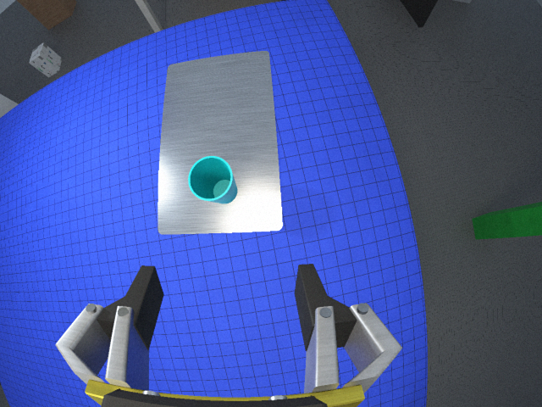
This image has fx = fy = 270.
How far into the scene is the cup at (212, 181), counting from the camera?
About 19.4 inches.
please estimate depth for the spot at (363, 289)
About 18.8 inches.
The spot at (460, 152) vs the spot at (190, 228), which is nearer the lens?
The spot at (190, 228).
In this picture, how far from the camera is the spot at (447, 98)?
About 54.2 inches.
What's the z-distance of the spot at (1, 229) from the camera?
About 20.9 inches.
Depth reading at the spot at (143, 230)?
About 20.1 inches.
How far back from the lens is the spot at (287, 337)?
About 18.5 inches.
